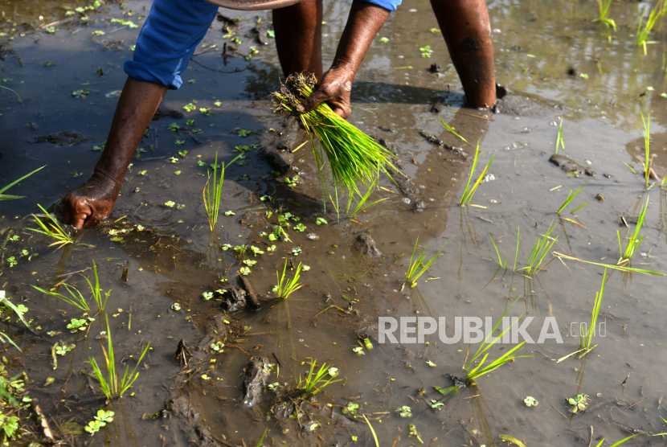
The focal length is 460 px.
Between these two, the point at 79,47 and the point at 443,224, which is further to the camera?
the point at 79,47

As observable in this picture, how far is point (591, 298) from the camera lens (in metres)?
2.10

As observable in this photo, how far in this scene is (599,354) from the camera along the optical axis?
1.88 metres

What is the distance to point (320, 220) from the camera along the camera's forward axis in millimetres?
2441

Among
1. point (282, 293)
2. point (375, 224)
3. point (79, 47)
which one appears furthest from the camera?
point (79, 47)

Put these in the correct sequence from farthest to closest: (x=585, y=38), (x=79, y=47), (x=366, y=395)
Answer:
(x=585, y=38) > (x=79, y=47) > (x=366, y=395)

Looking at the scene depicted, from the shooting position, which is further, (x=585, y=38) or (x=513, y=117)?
(x=585, y=38)

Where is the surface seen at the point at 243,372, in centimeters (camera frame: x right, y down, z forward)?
(-34, 56, 172)

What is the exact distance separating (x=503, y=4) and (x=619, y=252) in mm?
3738

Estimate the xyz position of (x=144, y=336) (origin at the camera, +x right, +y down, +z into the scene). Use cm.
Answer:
(-75, 45, 181)

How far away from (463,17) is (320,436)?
273cm

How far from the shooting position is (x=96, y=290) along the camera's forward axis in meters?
1.80

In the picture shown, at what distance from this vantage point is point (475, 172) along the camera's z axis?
2865 mm

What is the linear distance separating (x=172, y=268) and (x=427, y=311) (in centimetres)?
118

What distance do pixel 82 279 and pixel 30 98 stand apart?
6.11ft

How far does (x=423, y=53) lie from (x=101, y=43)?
9.19ft

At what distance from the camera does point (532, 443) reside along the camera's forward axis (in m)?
1.58

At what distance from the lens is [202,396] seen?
5.37 ft

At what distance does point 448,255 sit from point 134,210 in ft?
5.38

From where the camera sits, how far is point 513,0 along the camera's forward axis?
514cm

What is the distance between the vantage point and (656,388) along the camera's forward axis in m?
1.76

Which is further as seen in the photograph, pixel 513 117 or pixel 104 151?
pixel 513 117

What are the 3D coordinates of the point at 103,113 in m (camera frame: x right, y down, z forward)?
(-1.55, -0.74, 3.07)
